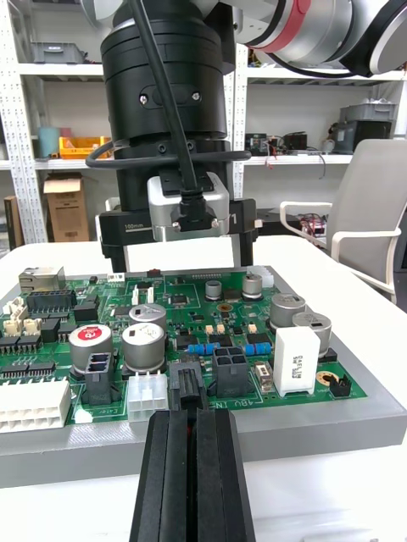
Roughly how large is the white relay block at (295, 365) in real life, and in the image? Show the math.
True span ≈ 2.7 cm
Edge pixels: (294, 391), (298, 327)
Span in the image = √((298 − 294)² + (391 − 327)²) = 64 px
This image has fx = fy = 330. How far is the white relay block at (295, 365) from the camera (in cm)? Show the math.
Distance from the camera = focal length × true span / span in the image = 330 × 2.7 / 64 = 13.9 cm
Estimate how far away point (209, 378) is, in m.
0.149
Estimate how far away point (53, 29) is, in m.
2.312
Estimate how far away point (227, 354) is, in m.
0.146
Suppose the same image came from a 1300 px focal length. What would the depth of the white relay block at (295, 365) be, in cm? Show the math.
Distance from the camera = focal length × true span / span in the image = 1300 × 2.7 / 64 = 54.8 cm
